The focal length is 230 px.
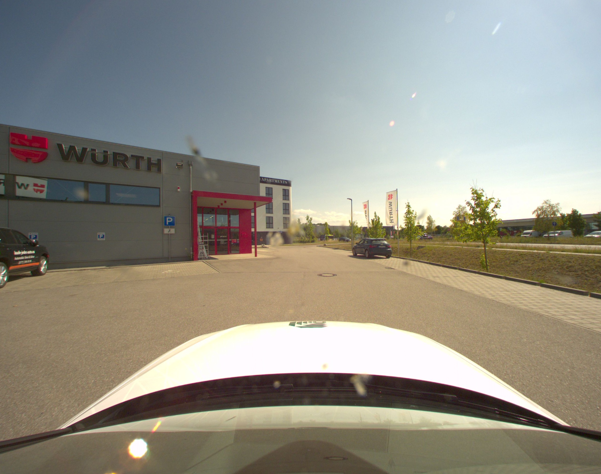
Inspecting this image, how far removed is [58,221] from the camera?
1161 cm

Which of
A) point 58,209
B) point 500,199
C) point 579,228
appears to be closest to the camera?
point 58,209

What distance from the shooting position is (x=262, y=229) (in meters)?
48.7

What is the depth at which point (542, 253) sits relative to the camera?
14.2m

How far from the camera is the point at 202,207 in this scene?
18.8 meters

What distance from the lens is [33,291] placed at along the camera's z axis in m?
6.71

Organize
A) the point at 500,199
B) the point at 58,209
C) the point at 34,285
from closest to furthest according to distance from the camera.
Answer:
the point at 34,285
the point at 58,209
the point at 500,199

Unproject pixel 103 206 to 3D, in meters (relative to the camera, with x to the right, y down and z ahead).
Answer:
(-10.65, -1.65, 12.51)

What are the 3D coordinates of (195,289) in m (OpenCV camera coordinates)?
(-3.05, 1.51, 6.73)

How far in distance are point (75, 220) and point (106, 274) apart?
177 inches

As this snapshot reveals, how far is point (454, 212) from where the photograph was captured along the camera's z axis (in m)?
51.5

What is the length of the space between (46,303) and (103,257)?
840 cm

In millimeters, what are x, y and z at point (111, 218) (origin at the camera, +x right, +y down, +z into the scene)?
(-10385, -1020, 12679)

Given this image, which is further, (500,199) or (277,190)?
(277,190)

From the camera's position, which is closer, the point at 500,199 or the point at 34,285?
the point at 34,285

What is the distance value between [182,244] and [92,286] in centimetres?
727

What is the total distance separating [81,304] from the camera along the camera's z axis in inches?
210

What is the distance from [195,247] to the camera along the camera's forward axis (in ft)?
46.6

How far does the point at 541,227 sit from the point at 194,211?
49.4 metres

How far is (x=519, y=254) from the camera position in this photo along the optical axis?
15.3 m

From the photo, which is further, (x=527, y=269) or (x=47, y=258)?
(x=527, y=269)

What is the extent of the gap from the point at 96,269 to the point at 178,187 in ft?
19.7

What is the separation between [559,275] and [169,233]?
2185 cm
